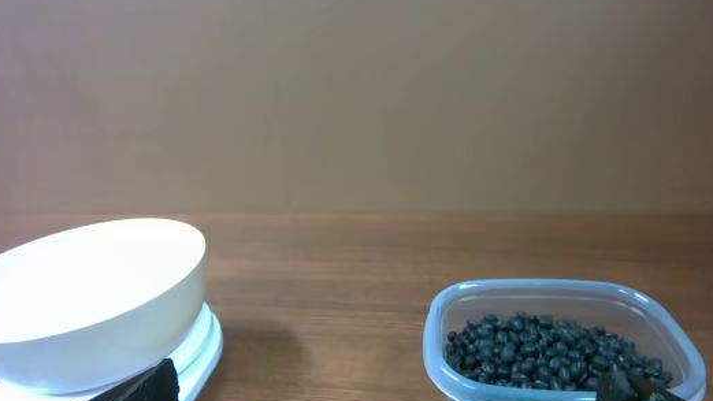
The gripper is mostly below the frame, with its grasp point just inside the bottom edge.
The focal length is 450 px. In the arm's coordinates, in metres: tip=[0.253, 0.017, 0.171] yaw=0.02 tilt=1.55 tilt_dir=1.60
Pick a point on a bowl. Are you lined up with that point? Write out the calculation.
Bowl: at (80, 304)
Going straight down, the gripper lands: below the image
Offset right in the image ≈ -0.273 m
Offset up in the image ≈ 0.234 m
Image right, in the arm's axes = (cos(yaw), sin(yaw)) = (cos(0.02), sin(0.02)) = (1.000, 0.020)
Image up, in the arm's axes = (-sin(yaw), cos(yaw)) = (-0.020, 1.000)
Move = offset right · image right + offset up · image up = -0.273 · (1.000, 0.020) + 0.234 · (-0.020, 1.000) = (-0.278, 0.229) m
Target = tip + move = (0.253, 0.017) + (-0.278, 0.229) = (-0.025, 0.246) m
Length of the move = √((-0.278)² + 0.229²) = 0.360 m
Lined up (within 0.02 m)? 0.360 ≥ 0.02, so no
